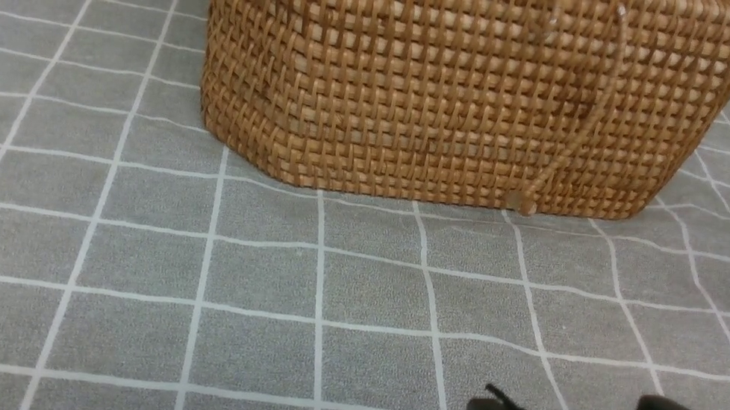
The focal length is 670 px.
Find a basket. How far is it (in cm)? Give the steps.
Position in the image: (529, 106)
Endpoints: (202, 109), (719, 109)
Span in pixels = 719 − 202 = 517 px
Real span ≈ 24.8 cm
Distance = focal length × real span ÷ span in pixels = 670 × 24.8 ÷ 517 = 32.1 cm
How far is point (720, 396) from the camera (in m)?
0.289
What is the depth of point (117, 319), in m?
0.257
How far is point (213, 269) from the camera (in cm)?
28.4
